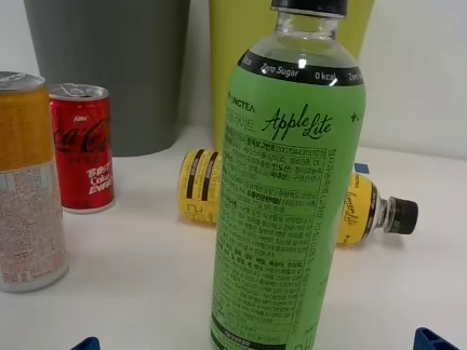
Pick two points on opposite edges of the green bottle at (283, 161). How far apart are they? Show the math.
Real span ≈ 6.0 cm
Opposite edges: (222, 151), (351, 173)
Span in pixels = √((351 - 222)² + (173 - 151)²) = 131 px
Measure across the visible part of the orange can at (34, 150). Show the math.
Real span ≈ 13.5 cm
Opposite edges: (34, 76), (34, 290)
Span in pixels = 290 - 76 = 214 px
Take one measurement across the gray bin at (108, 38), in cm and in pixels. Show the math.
Real span ≈ 17.1 cm
Opposite edges: (32, 38), (185, 53)
Span in pixels = √((185 - 32)² + (53 - 38)²) = 154 px
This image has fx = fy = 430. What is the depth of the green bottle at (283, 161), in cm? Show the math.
Distance from the camera = focal length × real span / span in pixels = 430 × 6.0 / 131 = 19.7 cm
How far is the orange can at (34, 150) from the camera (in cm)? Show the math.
Distance from the camera = focal length × real span / span in pixels = 430 × 13.5 / 214 = 27.1 cm
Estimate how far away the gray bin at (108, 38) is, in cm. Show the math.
Distance from the camera = focal length × real span / span in pixels = 430 × 17.1 / 154 = 47.7 cm
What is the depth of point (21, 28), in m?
0.583
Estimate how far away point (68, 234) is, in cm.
34.9
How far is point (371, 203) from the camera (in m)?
0.351
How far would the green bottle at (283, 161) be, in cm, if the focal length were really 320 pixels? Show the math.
Distance from the camera = focal length × real span / span in pixels = 320 × 6.0 / 131 = 14.7 cm
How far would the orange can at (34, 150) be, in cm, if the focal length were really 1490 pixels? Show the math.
Distance from the camera = focal length × real span / span in pixels = 1490 × 13.5 / 214 = 94.0 cm
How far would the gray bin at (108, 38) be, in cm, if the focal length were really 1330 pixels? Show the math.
Distance from the camera = focal length × real span / span in pixels = 1330 × 17.1 / 154 = 147.7 cm
